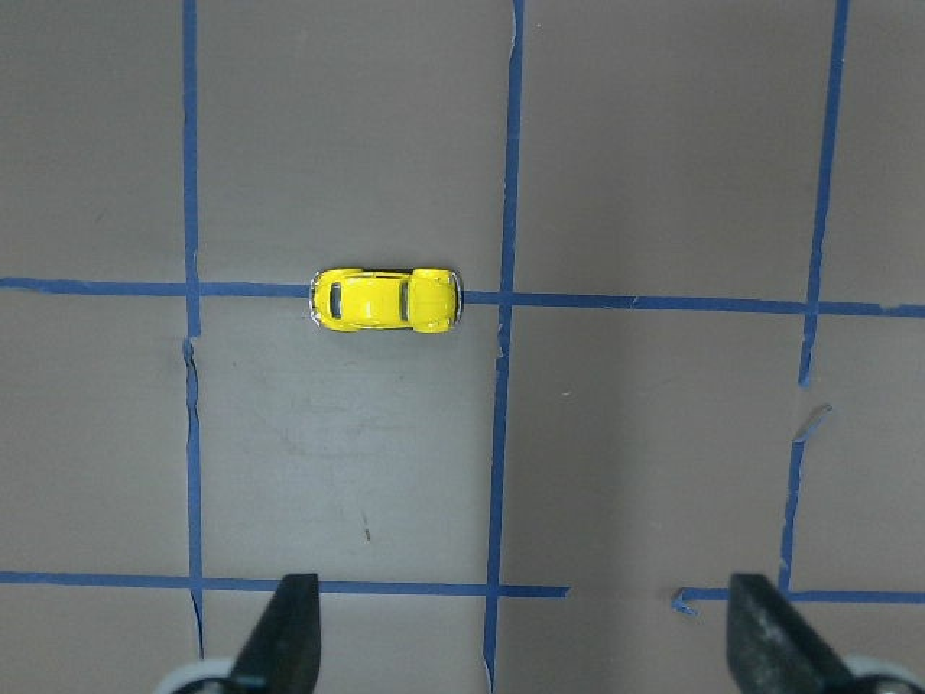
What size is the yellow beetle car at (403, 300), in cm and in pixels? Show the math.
Physical span ≈ 11.3 cm
Edges: (310, 300), (461, 300)
Apparent span = 461 − 310 = 151 px
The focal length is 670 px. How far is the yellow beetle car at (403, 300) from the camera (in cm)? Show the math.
Distance from the camera = focal length × physical span / apparent span = 670 × 11.3 / 151 = 50.1 cm
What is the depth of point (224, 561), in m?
0.543
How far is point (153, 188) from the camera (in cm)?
50.6
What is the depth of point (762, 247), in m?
0.522
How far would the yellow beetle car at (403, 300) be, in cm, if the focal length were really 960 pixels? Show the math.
Distance from the camera = focal length × physical span / apparent span = 960 × 11.3 / 151 = 71.8 cm
